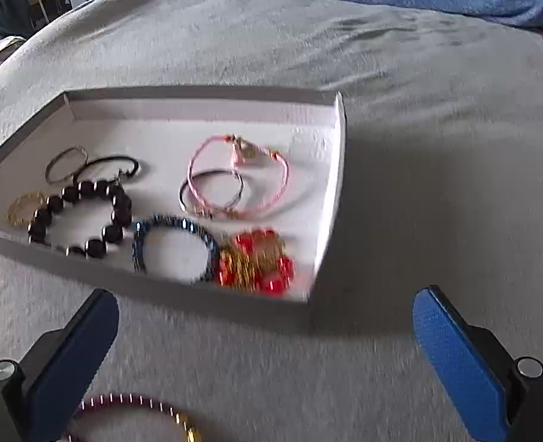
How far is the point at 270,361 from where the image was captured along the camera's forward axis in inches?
6.98

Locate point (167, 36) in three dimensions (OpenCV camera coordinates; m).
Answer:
(-0.164, -0.288, 0.512)

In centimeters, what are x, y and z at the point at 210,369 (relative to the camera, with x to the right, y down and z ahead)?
(-3.0, 7.5, 17.5)

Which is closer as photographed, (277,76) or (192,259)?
(192,259)

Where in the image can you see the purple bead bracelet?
(141, 440)

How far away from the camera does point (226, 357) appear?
0.18 metres

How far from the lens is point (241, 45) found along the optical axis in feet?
1.48

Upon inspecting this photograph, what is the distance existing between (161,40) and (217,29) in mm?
89

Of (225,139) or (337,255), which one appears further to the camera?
(225,139)

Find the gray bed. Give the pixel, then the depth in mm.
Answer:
[477,170], 267 mm

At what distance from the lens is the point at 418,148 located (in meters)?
0.29

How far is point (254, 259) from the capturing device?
21.1 centimetres

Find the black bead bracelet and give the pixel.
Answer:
(81,218)

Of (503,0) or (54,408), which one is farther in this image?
(503,0)

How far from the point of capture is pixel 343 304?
0.648 ft

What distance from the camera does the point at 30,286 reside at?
0.21 m

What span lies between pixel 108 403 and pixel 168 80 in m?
0.36

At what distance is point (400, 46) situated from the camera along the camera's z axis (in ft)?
1.45

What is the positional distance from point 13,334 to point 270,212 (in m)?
0.19

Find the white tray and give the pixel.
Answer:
(330, 182)

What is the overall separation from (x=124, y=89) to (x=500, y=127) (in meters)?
0.37

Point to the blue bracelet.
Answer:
[174, 248]

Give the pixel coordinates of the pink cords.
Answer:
[237,176]
